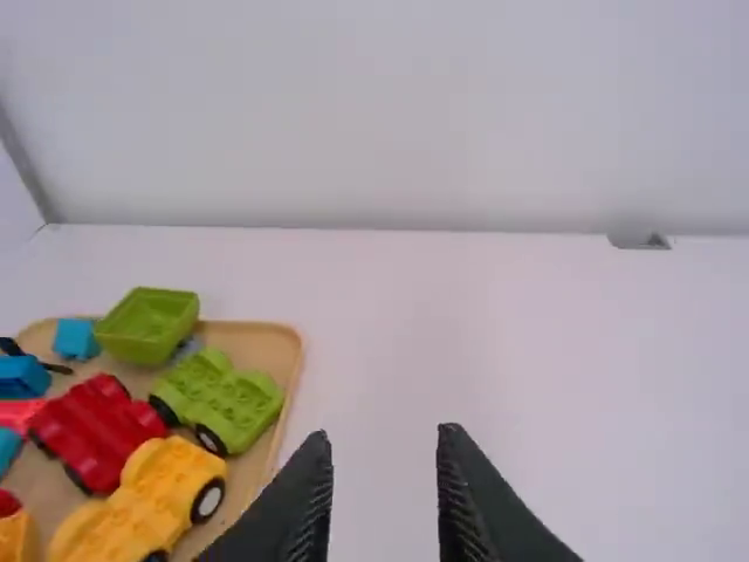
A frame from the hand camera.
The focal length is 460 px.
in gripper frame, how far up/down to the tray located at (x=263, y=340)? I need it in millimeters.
For the arm to point straight at the tray located at (x=263, y=340), its up/down shift in the gripper's frame is 155 mm down.
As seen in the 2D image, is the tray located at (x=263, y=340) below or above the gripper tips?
In the 2D image, the tray located at (x=263, y=340) is above the gripper tips.
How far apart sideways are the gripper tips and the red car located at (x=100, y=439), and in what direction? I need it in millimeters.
The left/right displacement of the red car located at (x=100, y=439) relative to the tool tip is 194 mm left.
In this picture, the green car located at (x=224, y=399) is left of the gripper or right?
To grasp the green car located at (x=224, y=399), the jaws have to slide left.
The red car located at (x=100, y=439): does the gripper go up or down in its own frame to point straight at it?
For pointing at the red car located at (x=100, y=439), the required vertical shift in the end effector's frame is down.
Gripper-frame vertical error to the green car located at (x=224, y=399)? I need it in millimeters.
In the end effector's frame, the vertical correction needed to align with the green car located at (x=224, y=399) is 152 mm down.
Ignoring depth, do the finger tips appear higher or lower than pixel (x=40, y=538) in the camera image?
In the camera image, the finger tips appear higher than pixel (x=40, y=538).
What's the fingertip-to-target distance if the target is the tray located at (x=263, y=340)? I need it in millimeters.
The gap between the jaw tips and the tray is about 339 mm.
